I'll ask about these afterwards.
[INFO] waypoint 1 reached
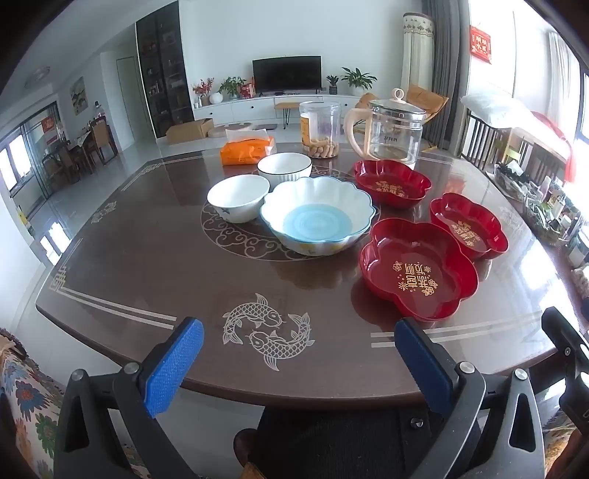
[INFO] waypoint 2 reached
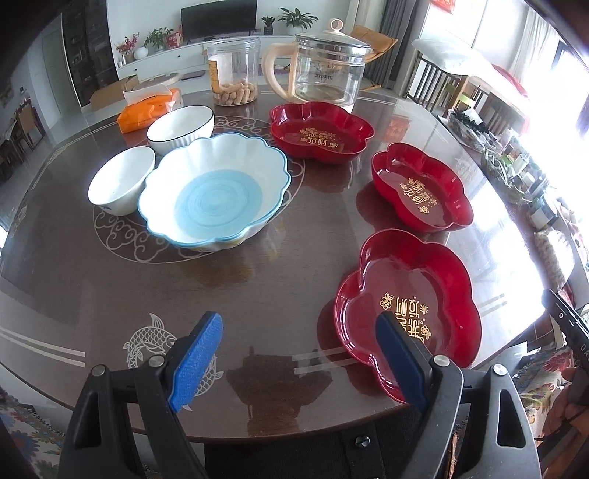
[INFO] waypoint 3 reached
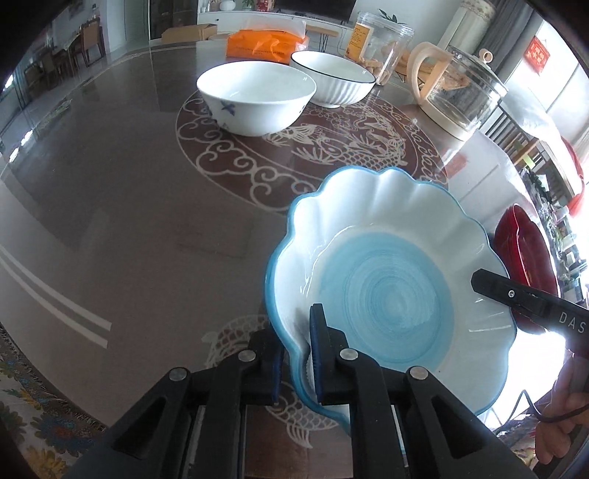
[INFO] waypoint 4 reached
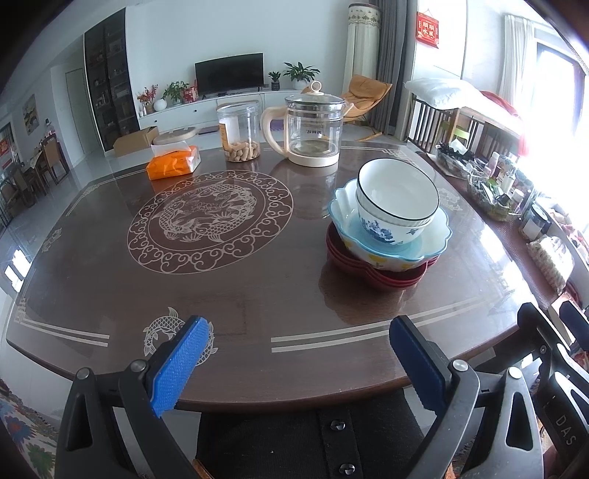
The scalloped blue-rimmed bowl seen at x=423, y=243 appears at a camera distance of 10.4 inches.
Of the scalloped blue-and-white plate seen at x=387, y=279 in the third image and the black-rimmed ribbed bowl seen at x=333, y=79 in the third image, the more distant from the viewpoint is the black-rimmed ribbed bowl.
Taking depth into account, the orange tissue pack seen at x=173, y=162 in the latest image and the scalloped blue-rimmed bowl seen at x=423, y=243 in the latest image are 23.8 inches apart.
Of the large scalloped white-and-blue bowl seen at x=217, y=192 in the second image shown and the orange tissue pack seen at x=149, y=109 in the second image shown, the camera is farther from the orange tissue pack.
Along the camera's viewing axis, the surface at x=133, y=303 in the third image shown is 4.7 inches out.
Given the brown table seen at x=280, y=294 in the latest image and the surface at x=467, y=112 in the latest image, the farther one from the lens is the surface at x=467, y=112 in the latest image.
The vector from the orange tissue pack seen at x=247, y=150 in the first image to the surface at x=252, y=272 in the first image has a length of 15.3 inches.
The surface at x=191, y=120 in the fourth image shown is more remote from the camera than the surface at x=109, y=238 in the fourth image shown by 76.0 inches.
